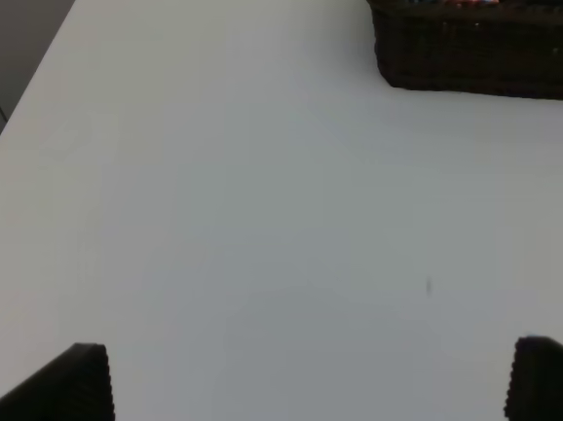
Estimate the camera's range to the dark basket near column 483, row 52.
Its depth is about 46.2 centimeters.
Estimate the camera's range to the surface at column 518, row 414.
Its depth is about 11.1 centimeters.
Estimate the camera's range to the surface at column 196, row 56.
Its depth is about 52.9 centimeters.
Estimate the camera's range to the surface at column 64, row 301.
Its depth is about 38.4 centimeters.
